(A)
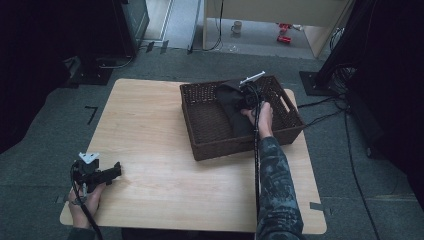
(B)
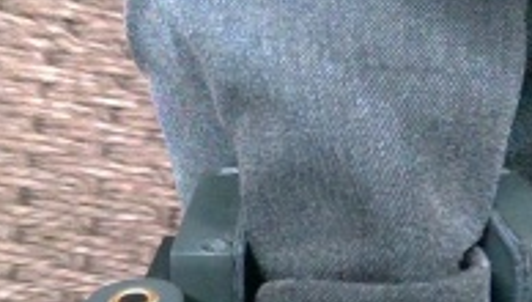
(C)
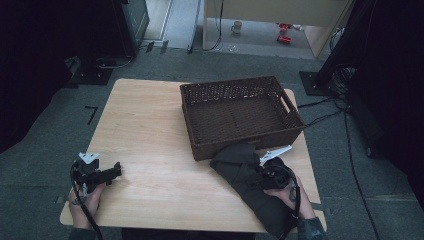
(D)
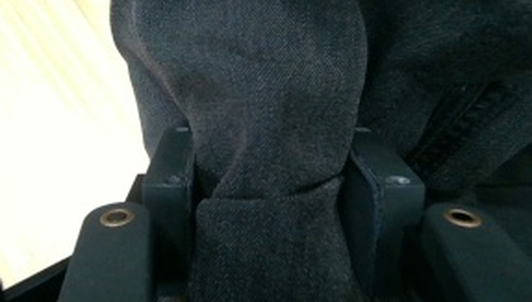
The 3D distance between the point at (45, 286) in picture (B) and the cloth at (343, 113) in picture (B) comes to 15 centimeters.
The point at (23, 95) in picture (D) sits 19 centimeters from the camera.
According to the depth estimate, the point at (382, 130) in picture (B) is 7 centimeters from the camera.
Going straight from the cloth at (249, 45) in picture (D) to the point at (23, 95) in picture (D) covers 17 centimeters.
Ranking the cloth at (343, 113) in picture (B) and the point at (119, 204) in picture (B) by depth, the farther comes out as the point at (119, 204) in picture (B).
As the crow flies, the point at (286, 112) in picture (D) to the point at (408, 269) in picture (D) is 4 centimeters.
